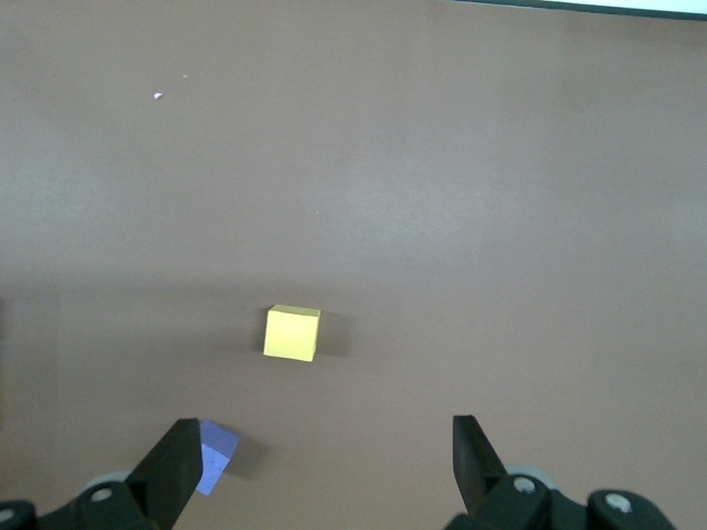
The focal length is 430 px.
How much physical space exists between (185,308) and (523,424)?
51.9 cm

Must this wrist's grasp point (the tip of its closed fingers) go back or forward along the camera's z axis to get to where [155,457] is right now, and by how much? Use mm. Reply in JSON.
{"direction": "back", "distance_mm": 44}

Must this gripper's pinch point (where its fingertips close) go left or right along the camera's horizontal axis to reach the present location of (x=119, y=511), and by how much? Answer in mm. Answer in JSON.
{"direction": "left", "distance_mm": 42}

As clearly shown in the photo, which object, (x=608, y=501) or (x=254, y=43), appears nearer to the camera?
(x=608, y=501)

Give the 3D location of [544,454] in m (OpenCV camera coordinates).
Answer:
(0.280, 0.280, 0.632)

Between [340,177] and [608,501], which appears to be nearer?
[608,501]

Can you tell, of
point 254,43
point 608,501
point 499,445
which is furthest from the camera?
point 499,445

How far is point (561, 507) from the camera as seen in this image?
102mm

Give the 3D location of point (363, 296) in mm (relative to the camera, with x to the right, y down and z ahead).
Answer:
(11, 42, 609)

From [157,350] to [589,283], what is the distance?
0.628 meters

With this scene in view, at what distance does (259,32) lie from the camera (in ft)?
1.911

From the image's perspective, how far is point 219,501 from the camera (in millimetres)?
624

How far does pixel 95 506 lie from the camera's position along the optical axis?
98mm

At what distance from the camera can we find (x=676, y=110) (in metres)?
0.603

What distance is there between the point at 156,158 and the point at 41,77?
0.187 meters

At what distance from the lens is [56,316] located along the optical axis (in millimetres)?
599

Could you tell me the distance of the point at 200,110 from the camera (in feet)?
1.927

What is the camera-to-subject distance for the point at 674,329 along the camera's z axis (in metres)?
0.623

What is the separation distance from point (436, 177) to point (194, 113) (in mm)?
347

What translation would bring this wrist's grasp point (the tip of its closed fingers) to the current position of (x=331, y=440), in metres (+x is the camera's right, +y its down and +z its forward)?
(-0.024, 0.193, 0.458)

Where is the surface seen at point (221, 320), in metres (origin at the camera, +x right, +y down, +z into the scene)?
(-0.191, 0.077, 0.606)

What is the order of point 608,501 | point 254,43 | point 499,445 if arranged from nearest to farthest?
point 608,501 < point 254,43 < point 499,445

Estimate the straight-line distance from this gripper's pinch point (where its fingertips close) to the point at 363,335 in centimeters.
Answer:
45.1

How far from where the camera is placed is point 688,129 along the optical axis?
0.605 m

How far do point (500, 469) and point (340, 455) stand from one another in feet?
1.830

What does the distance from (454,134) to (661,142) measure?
29.8cm
